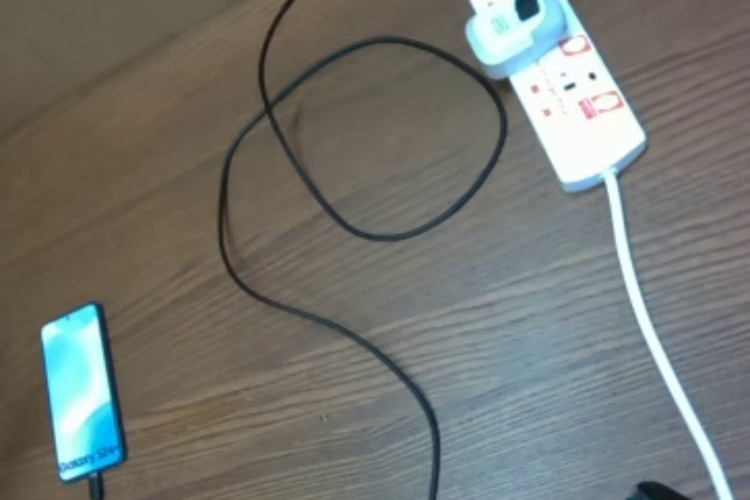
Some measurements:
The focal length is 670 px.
Question: how big is the phone lengthwise
Use centimeters. No need to be exact.
Answer: about 16 cm

